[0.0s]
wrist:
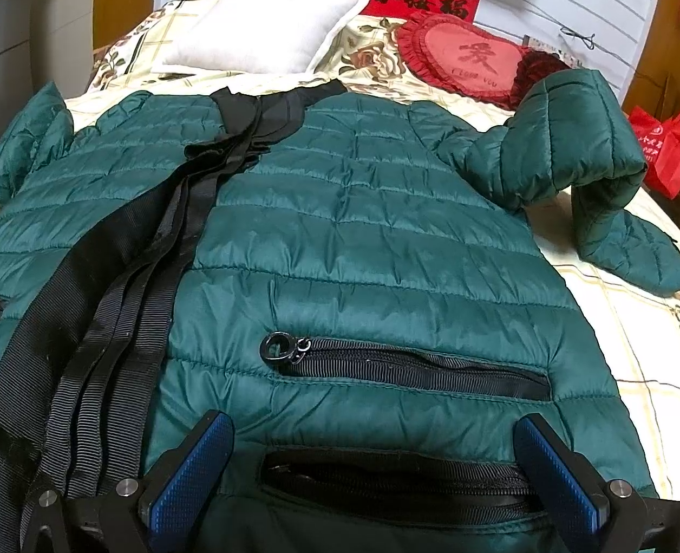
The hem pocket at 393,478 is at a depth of 83 millimeters.
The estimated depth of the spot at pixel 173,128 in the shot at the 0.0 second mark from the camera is 276 millimeters.
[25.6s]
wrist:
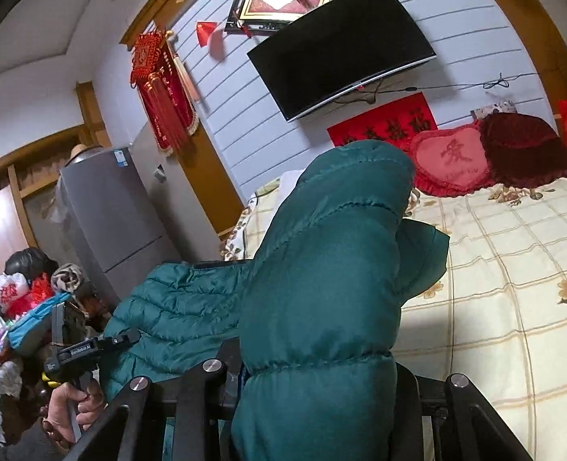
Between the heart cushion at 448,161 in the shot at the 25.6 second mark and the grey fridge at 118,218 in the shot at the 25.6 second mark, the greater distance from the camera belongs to the grey fridge.
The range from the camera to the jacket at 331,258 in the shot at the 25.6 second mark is 73 millimeters.
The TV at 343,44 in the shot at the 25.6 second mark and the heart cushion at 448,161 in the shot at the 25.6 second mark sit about 621 millimeters from each other.
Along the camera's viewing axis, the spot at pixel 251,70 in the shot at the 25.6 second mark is 1122 millimeters out.
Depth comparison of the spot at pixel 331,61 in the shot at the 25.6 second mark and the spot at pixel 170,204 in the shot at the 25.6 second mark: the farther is the spot at pixel 170,204 in the shot at the 25.6 second mark.
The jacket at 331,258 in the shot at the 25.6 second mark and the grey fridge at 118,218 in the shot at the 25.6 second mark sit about 1545 millimeters from each other.
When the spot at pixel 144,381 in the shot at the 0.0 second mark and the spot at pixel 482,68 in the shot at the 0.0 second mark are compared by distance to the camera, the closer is the spot at pixel 144,381 in the shot at the 0.0 second mark.
